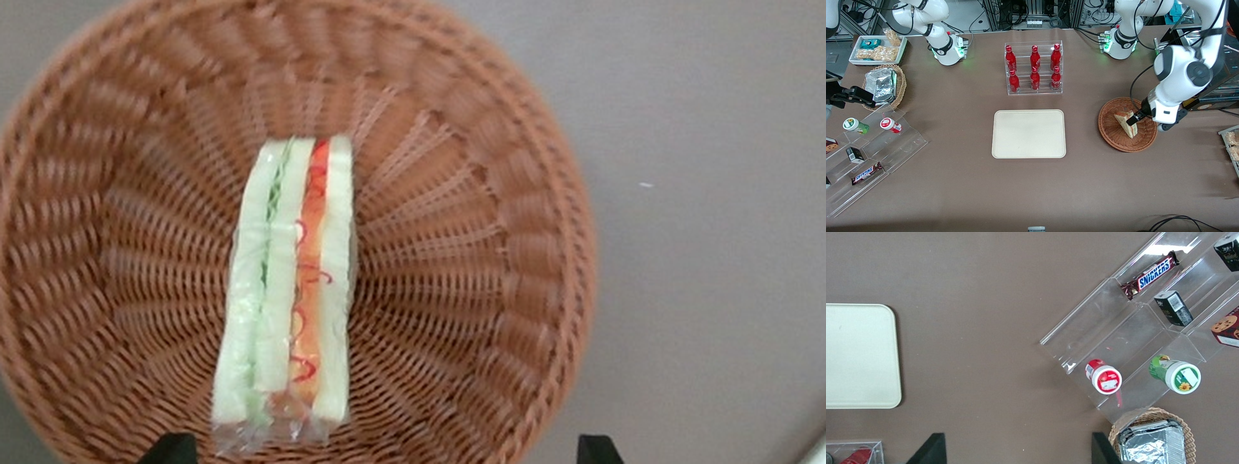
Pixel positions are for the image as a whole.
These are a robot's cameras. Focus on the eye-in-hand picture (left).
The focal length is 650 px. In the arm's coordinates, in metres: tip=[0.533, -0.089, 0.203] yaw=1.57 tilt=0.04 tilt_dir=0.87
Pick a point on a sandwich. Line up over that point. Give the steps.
Sandwich: at (289, 288)
Going straight down, the gripper lands at: (406, 268)
Offset right in the picture: about -0.045 m
Offset up in the picture: about 0.013 m (measured parallel to the ground, though from here the point appears below the landing spot)
Picture right, in the arm's axes = (cos(yaw), sin(yaw)) = (cos(1.57), sin(1.57)) = (0.001, 1.000)
Picture up, in the arm's axes = (-sin(yaw), cos(yaw)) = (-1.000, 0.001)
Move = offset right * picture right + offset up * picture up = -0.045 * (0.001, 1.000) + 0.013 * (-1.000, 0.001) = (-0.013, -0.045) m
Target = tip + move = (0.533, -0.089) + (-0.013, -0.045) = (0.520, -0.134) m
Length of the move = sqrt((-0.013)^2 + (-0.045)^2) = 0.047 m
Lined up to begin with (within 0.02 m)? 0.047 >= 0.02, so no
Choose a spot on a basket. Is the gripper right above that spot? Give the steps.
Basket: at (468, 113)
Going straight down, the gripper lands at: (406, 268)
Offset right in the picture: about 0.034 m
Offset up in the picture: about 0.082 m
Picture right, in the arm's axes = (cos(yaw), sin(yaw)) = (cos(1.57), sin(1.57)) = (0.001, 1.000)
Picture up, in the arm's axes = (-sin(yaw), cos(yaw)) = (-1.000, 0.001)
Move = offset right * picture right + offset up * picture up = 0.034 * (0.001, 1.000) + 0.082 * (-1.000, 0.001) = (-0.082, 0.034) m
Target = tip + move = (0.533, -0.089) + (-0.082, 0.034) = (0.451, -0.055) m
Length of the move = sqrt((-0.082)^2 + 0.034^2) = 0.089 m
Lined up (within 0.02 m)? 0.089 >= 0.02, so no
